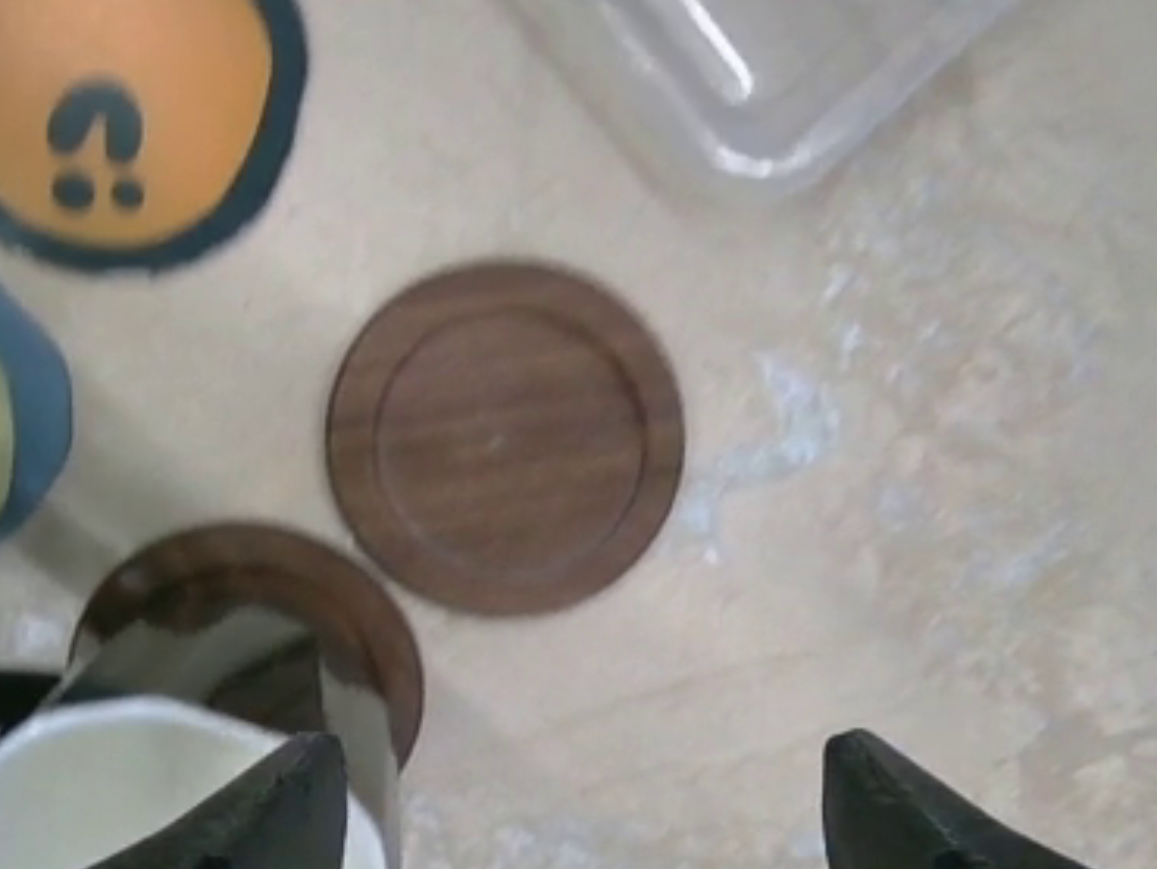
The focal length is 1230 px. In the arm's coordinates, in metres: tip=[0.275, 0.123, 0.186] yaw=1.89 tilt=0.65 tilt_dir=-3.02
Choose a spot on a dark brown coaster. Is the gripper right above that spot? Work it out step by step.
Dark brown coaster: pixel (505, 411)
Going straight down, the gripper lands at: (492, 514)
Error right in the picture ≈ 0.004 m
Error up in the picture ≈ 0.026 m
Picture right, in the arm's axes = (cos(yaw), sin(yaw)) = (cos(1.89), sin(1.89)) = (-0.314, 0.949)
Picture up, in the arm's axes = (-sin(yaw), cos(yaw)) = (-0.949, -0.314)
Move = error right * picture right + error up * picture up = 0.004 * (-0.314, 0.949) + 0.026 * (-0.949, -0.314) = (-0.026, -0.004) m
New position = tip + move = (0.275, 0.123) + (-0.026, -0.004) = (0.249, 0.119) m
Distance to move = sqrt((-0.026)^2 + (-0.004)^2) = 0.026 m
Lined up (within 0.02 m)? 0.026 >= 0.02, so no
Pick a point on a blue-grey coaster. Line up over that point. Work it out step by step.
Blue-grey coaster: pixel (20, 342)
Going straight down, the gripper lands at: (492, 514)
Error right in the picture ≈ -0.111 m
Error up in the picture ≈ 0.044 m
Picture right, in the arm's axes = (cos(yaw), sin(yaw)) = (cos(1.89), sin(1.89)) = (-0.314, 0.949)
Picture up, in the arm's axes = (-sin(yaw), cos(yaw)) = (-0.949, -0.314)
Move = error right * picture right + error up * picture up = -0.111 * (-0.314, 0.949) + 0.044 * (-0.949, -0.314) = (-0.007, -0.119) m
New position = tip + move = (0.275, 0.123) + (-0.007, -0.119) = (0.268, 0.004) m
Distance to move = sqrt((-0.007)^2 + (-0.119)^2) = 0.119 m
Lined up to begin with (within 0.02 m)? 0.119 >= 0.02, so no
